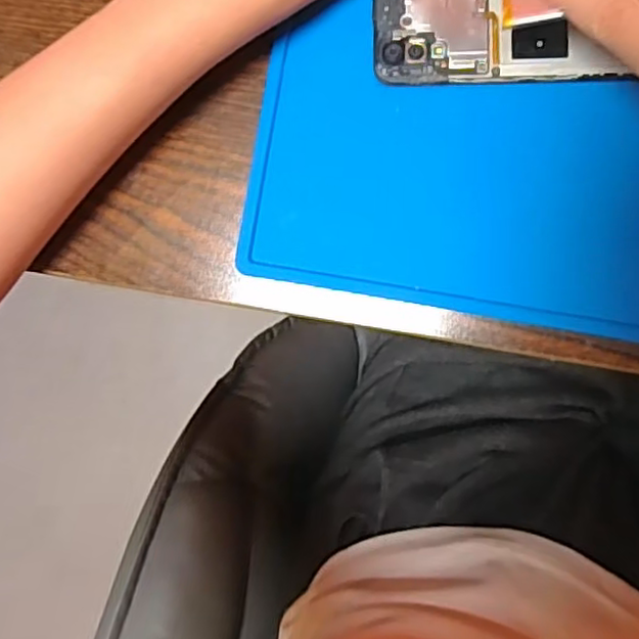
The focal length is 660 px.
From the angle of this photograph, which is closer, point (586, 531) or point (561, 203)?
point (561, 203)

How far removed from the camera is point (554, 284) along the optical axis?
0.245 m

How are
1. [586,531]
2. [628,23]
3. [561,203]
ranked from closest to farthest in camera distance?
1. [628,23]
2. [561,203]
3. [586,531]

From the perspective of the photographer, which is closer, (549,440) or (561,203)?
(561,203)

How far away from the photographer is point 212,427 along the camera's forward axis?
510 millimetres

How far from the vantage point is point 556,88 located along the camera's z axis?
0.230 metres

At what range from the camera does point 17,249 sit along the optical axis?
10.14 inches

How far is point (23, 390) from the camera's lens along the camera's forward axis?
1.158 meters

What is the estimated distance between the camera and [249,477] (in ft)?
1.679

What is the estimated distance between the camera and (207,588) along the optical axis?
49.3 cm

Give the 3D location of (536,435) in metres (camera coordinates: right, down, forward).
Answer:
(0.153, 0.073, 0.464)

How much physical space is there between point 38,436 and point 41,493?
94 millimetres

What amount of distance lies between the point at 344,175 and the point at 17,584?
45.55 inches

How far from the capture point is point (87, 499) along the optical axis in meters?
1.221

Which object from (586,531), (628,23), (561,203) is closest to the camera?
(628,23)

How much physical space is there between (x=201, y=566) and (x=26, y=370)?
768 millimetres

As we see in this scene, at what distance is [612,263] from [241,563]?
1.180 feet

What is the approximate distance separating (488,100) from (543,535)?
10.98 inches

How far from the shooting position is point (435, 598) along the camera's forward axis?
384 millimetres

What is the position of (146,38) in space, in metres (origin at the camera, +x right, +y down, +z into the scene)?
(-0.059, -0.100, 0.222)

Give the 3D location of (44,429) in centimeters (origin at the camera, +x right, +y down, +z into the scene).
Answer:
(-43.3, 15.6, 118.6)

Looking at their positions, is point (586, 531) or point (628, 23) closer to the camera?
point (628, 23)

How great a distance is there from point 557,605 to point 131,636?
0.264 metres
